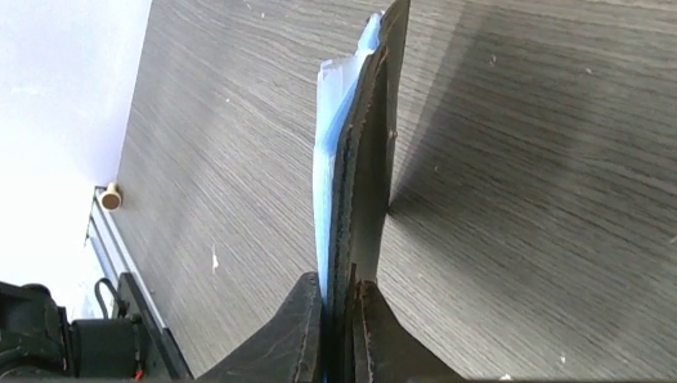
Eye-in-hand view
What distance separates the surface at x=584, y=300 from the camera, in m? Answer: Close to 0.187m.
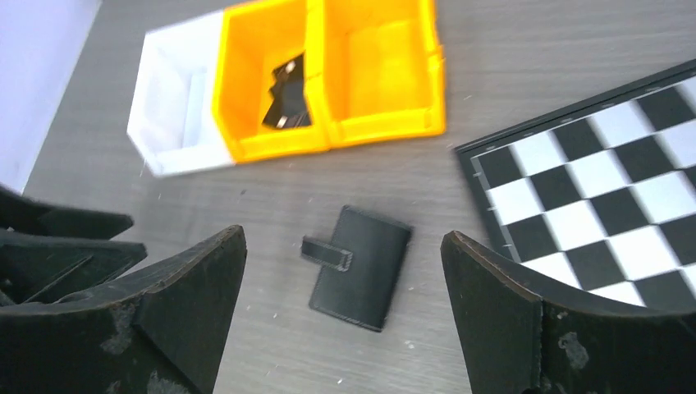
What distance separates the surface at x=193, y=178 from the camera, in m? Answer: Close to 0.467m.
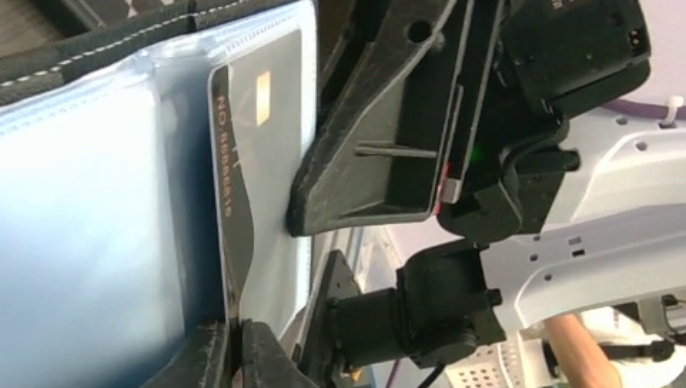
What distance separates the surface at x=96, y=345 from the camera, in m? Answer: Close to 0.098m.
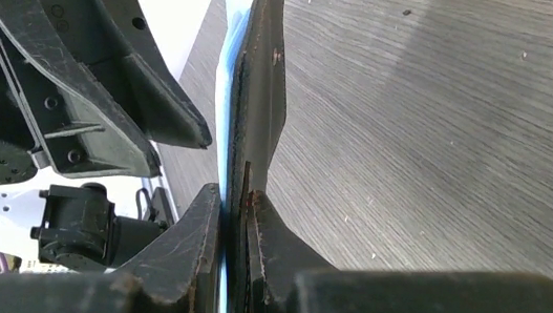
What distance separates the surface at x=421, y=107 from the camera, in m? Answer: Close to 0.264m.
